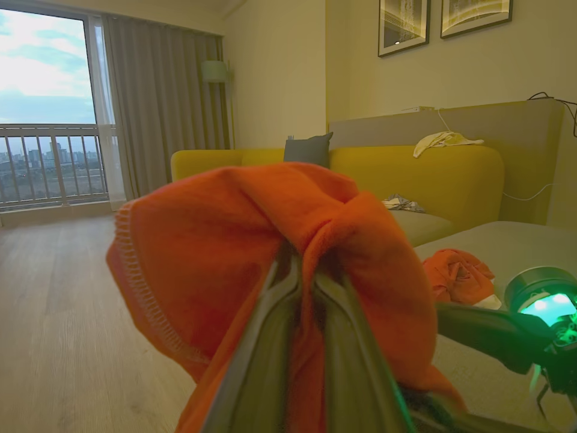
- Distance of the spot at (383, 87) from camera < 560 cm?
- Yep.
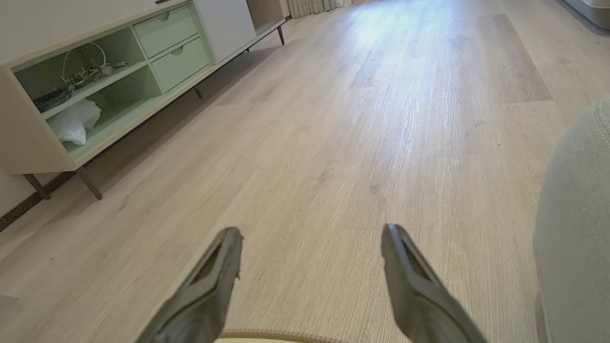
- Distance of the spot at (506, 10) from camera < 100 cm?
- Nope.
